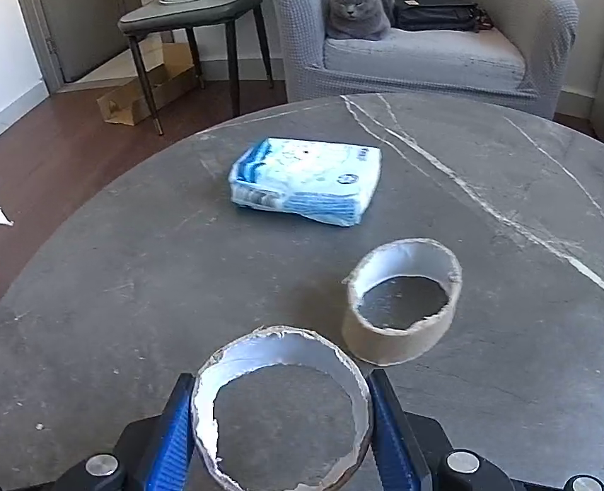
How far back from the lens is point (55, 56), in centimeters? 193.5 centimeters
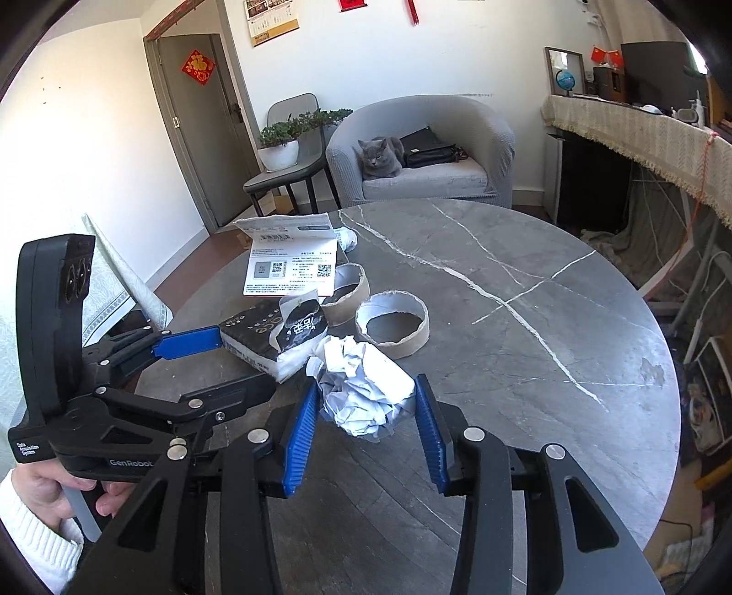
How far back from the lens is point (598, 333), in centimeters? 15.2 centimeters
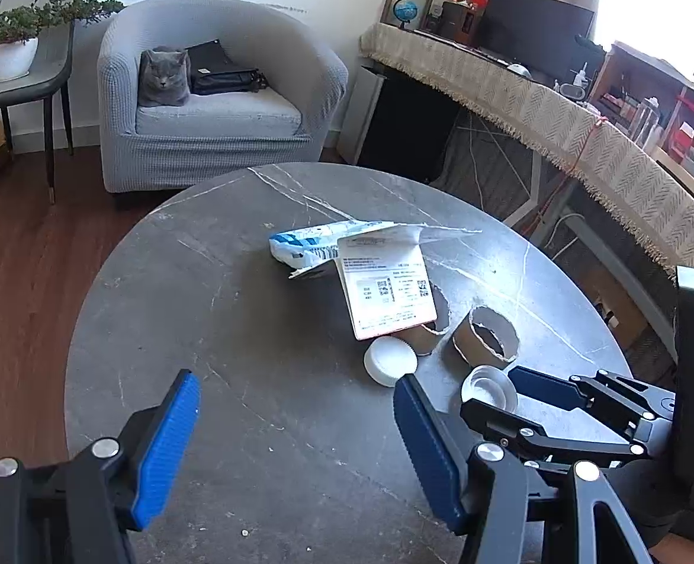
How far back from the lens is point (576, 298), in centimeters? 36.4 centimeters
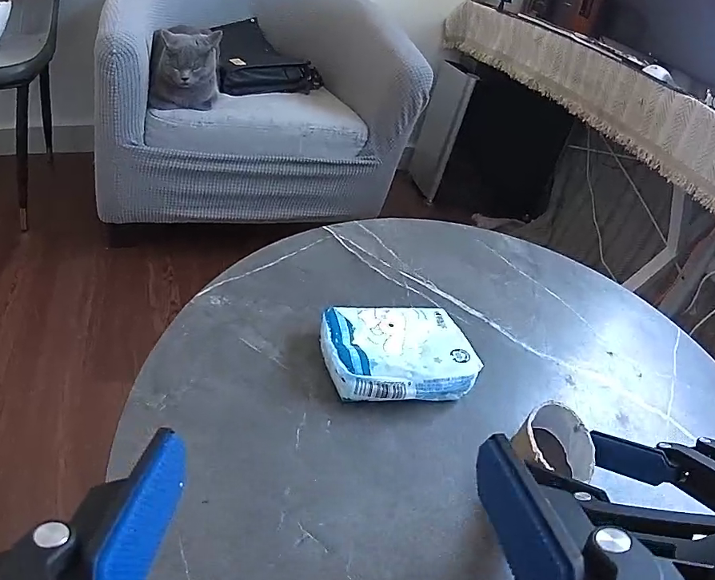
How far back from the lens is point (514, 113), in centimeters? 150.2 centimeters
